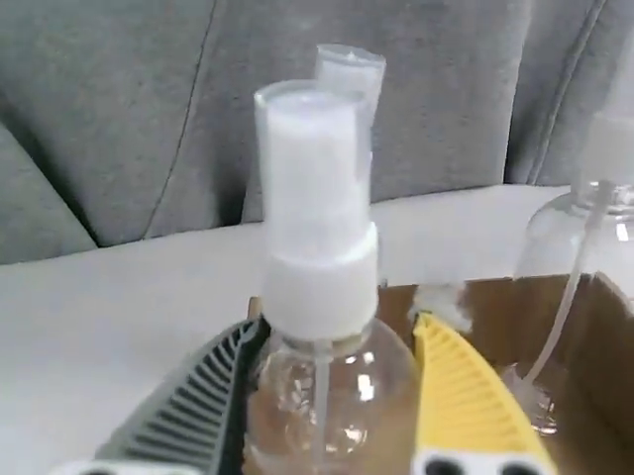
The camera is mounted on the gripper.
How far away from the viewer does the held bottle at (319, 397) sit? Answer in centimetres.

Roughly 9.7 centimetres.

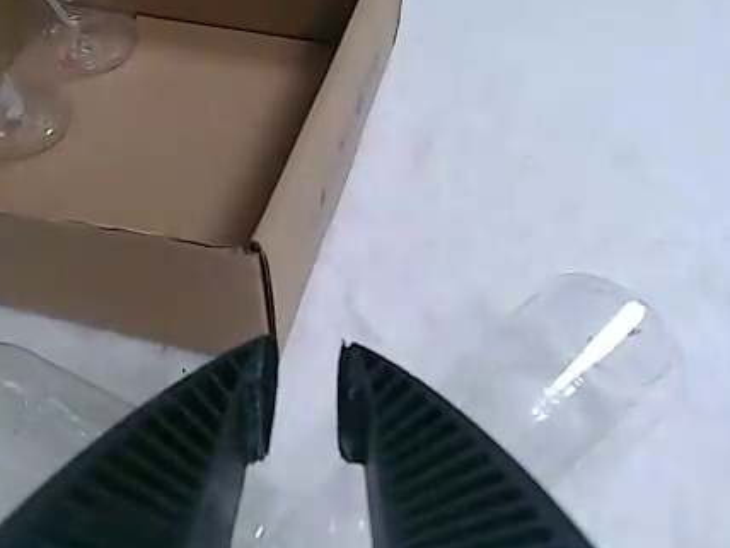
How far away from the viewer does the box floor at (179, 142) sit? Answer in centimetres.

Roughly 28.2 centimetres.

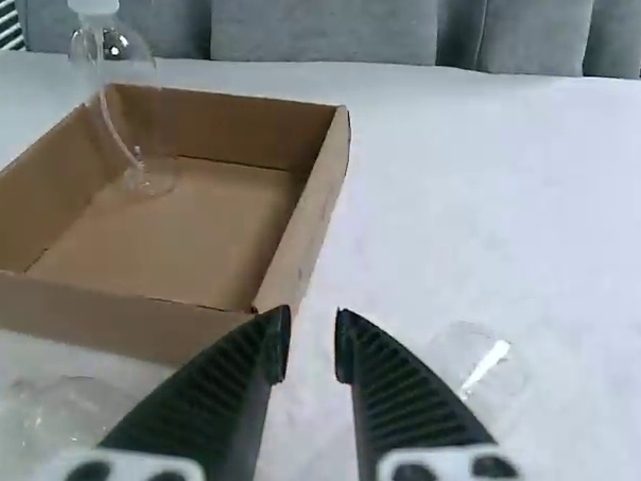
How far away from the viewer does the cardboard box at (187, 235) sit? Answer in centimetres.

Roughly 28.3 centimetres.

